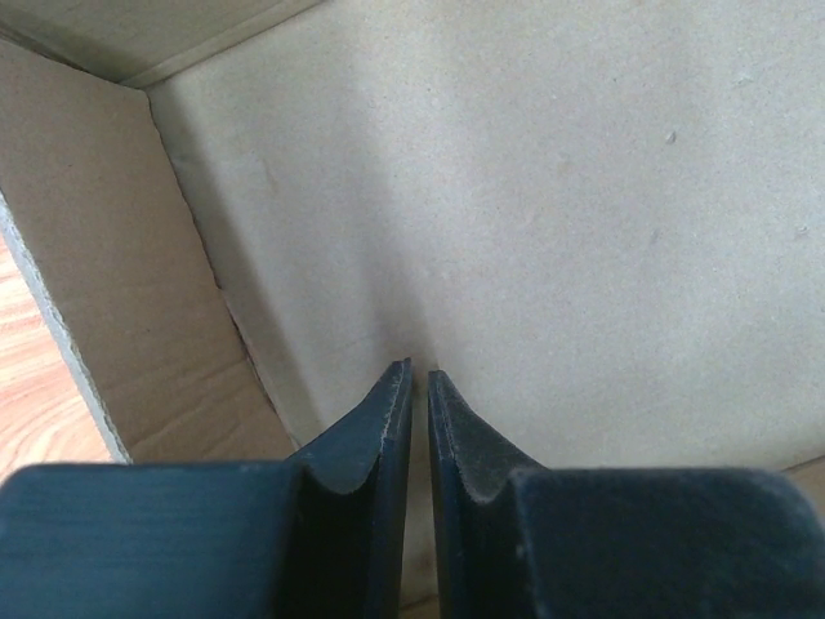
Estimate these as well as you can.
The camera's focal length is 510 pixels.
In gripper-forward terms, how far away is the cardboard box near column 557, row 203 from the tips? Roughly is fine.
=> 0.03 meters
Is the cardboard box near column 557, row 203 to the gripper's left or to its right?
=> right
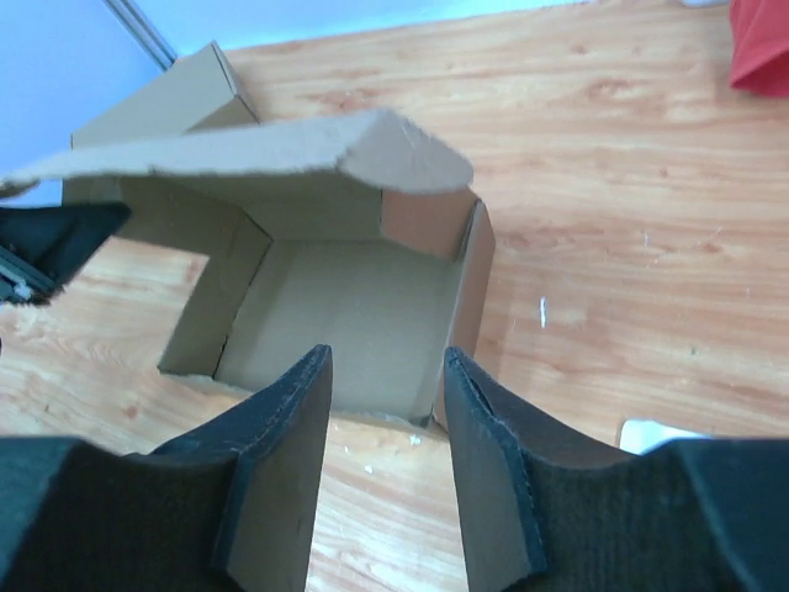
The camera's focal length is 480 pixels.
In gripper-forward terms, how far away is the plain brown cardboard mailer box near column 343, row 233 from the tips? Roughly is fine.
=> 0.28 meters
Is the plain brown cardboard mailer box near column 343, row 233 to the gripper's left or to its right?
=> left
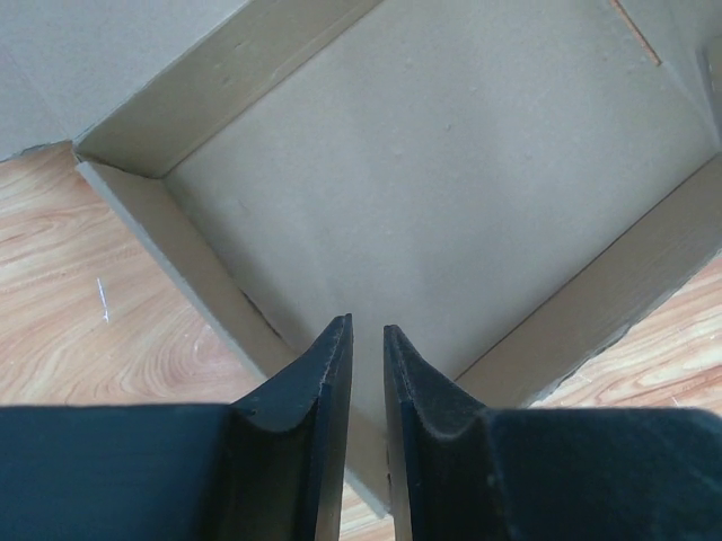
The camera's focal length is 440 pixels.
In gripper-forward terms, how far away is the cardboard box near column 457, row 175 from the tips? Roughly is fine.
=> 0.11 meters
Is the cardboard box near column 457, row 175 to the gripper's left or to its right?
=> right
